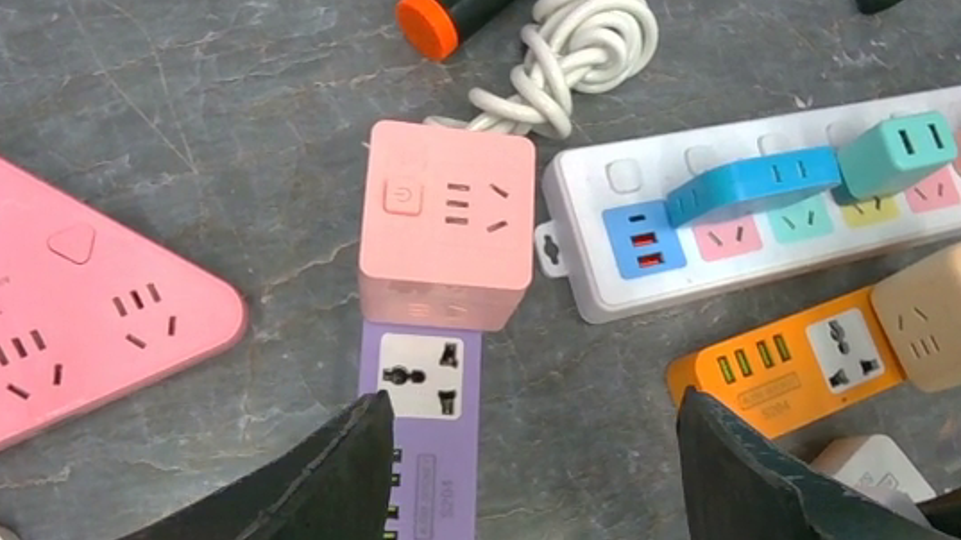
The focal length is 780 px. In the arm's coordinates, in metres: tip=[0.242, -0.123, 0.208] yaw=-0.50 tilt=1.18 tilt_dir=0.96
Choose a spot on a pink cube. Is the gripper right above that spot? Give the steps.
Pink cube: pixel (448, 211)
Going straight down, the gripper lands at: (435, 482)
Error right in the picture ≈ -0.007 m
Error up in the picture ≈ 0.087 m
Picture right, in the arm's axes = (cos(yaw), sin(yaw)) = (cos(-0.50), sin(-0.50)) = (0.878, -0.479)
Picture up, in the arm's axes = (-sin(yaw), cos(yaw)) = (0.479, 0.878)
Move = error right * picture right + error up * picture up = -0.007 * (0.878, -0.479) + 0.087 * (0.479, 0.878) = (0.036, 0.080) m
New position = tip + move = (0.242, -0.123) + (0.036, 0.080) = (0.278, -0.043) m
Length of the move = sqrt(0.036^2 + 0.080^2) = 0.088 m
Lined up (within 0.02 m)? 0.088 >= 0.02, so no
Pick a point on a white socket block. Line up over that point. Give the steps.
White socket block: pixel (811, 235)
Going straight down, the gripper lands at: (435, 482)
Error right in the picture ≈ 0.178 m
Error up in the picture ≈ 0.121 m
Picture right, in the arm's axes = (cos(yaw), sin(yaw)) = (cos(-0.50), sin(-0.50)) = (0.878, -0.479)
Picture up, in the arm's axes = (-sin(yaw), cos(yaw)) = (0.479, 0.878)
Move = error right * picture right + error up * picture up = 0.178 * (0.878, -0.479) + 0.121 * (0.479, 0.878) = (0.214, 0.021) m
New position = tip + move = (0.242, -0.123) + (0.214, 0.021) = (0.456, -0.102) m
Length of the move = sqrt(0.214^2 + 0.021^2) = 0.215 m
Lined up before moving (within 0.02 m)? 0.215 >= 0.02, so no
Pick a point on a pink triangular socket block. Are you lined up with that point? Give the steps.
Pink triangular socket block: pixel (15, 310)
Going straight down, the gripper lands at: (435, 482)
Error right in the picture ≈ -0.155 m
Error up in the picture ≈ 0.058 m
Picture right, in the arm's axes = (cos(yaw), sin(yaw)) = (cos(-0.50), sin(-0.50)) = (0.878, -0.479)
Picture up, in the arm's axes = (-sin(yaw), cos(yaw)) = (0.479, 0.878)
Move = error right * picture right + error up * picture up = -0.155 * (0.878, -0.479) + 0.058 * (0.479, 0.878) = (-0.108, 0.125) m
New position = tip + move = (0.242, -0.123) + (-0.108, 0.125) = (0.134, 0.002) m
Length of the move = sqrt((-0.108)^2 + 0.125^2) = 0.165 m
Lined up (within 0.02 m)? 0.165 >= 0.02, so no
